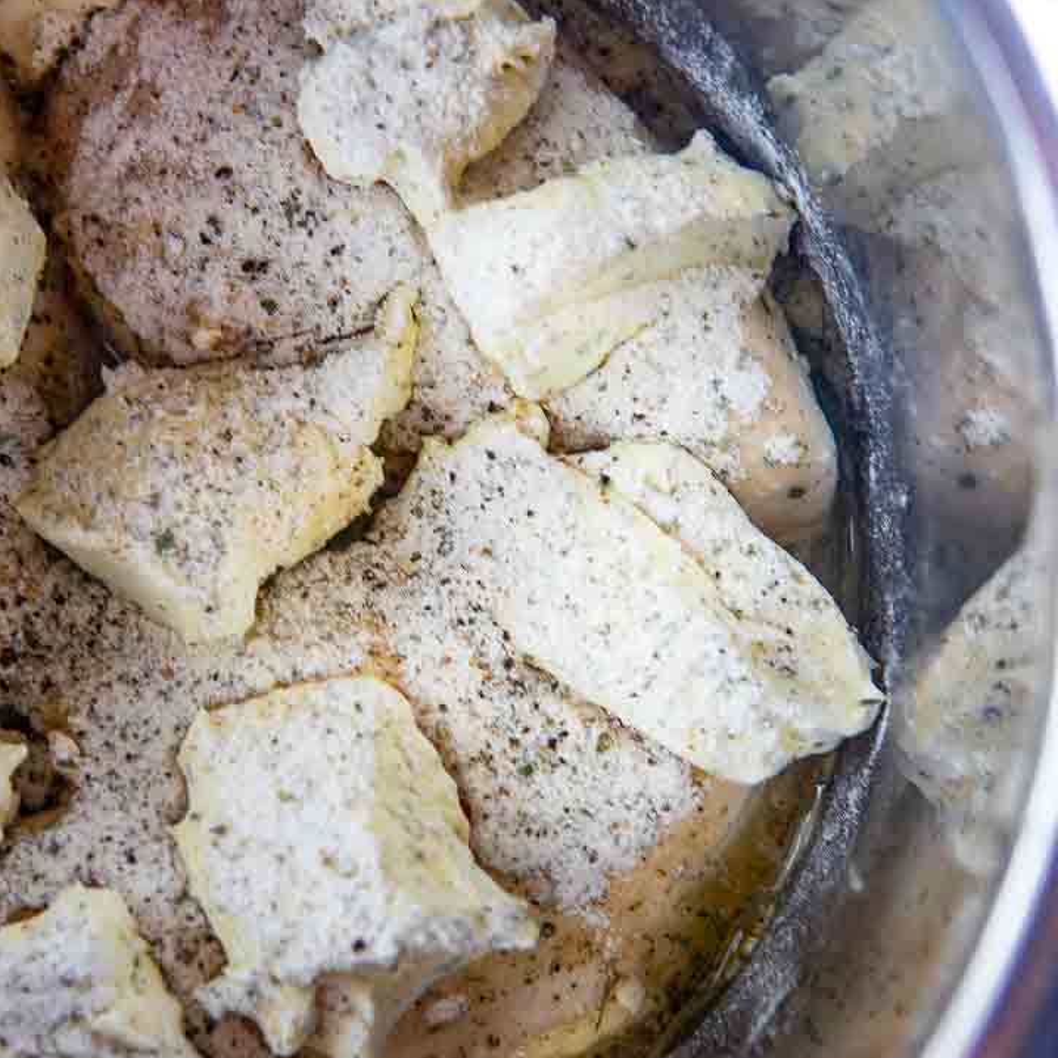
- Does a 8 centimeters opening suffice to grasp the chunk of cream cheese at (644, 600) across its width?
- yes
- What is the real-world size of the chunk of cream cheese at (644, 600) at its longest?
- approximately 2.8 inches
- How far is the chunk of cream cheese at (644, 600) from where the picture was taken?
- approximately 12.4 inches
